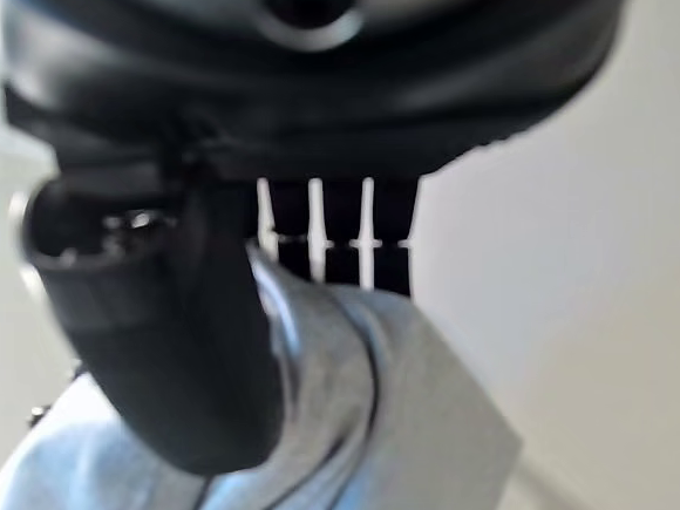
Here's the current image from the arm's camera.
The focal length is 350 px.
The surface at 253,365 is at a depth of 86 millimeters.
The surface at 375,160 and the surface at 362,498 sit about 98 millimeters from each other.
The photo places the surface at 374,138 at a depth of 64 millimeters.
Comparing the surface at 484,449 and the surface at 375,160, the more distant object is the surface at 484,449.
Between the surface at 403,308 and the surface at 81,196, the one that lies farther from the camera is the surface at 403,308.
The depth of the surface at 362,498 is 106 millimeters.
